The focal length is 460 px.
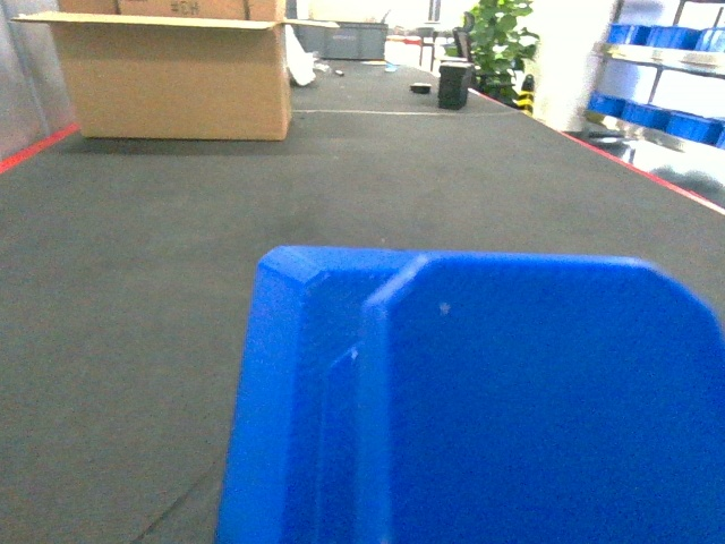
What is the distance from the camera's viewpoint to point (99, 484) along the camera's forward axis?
31.3cm

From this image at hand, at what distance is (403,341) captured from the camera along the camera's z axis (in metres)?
0.051

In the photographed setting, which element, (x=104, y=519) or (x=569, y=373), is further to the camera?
(x=104, y=519)

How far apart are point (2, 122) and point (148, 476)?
37.24 inches

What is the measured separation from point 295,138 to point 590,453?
1146 mm

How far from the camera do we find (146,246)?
61.3cm

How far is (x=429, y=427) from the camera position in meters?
0.051

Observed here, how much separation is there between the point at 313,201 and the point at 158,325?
377mm

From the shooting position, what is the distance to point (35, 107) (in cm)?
103.5

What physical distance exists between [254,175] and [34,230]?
14.47 inches

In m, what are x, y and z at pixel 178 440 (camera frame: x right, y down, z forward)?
(-0.147, 0.118, 0.346)

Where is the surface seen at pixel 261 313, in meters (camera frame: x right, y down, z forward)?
(-0.022, 0.006, 0.090)

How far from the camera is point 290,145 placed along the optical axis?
3.493 feet

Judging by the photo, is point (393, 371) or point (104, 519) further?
point (104, 519)

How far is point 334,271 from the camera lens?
0.257ft

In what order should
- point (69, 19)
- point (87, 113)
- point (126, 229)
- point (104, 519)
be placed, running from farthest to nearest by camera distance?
point (87, 113)
point (69, 19)
point (126, 229)
point (104, 519)

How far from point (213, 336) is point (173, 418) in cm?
10.7

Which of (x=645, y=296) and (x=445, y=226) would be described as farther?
(x=445, y=226)

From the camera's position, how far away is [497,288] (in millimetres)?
58

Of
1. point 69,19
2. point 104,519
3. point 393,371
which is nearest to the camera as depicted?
point 393,371

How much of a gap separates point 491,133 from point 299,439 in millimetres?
1314

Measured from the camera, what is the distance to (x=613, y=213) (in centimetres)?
78.9

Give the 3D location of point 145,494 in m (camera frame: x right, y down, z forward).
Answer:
(-0.153, 0.142, 0.307)
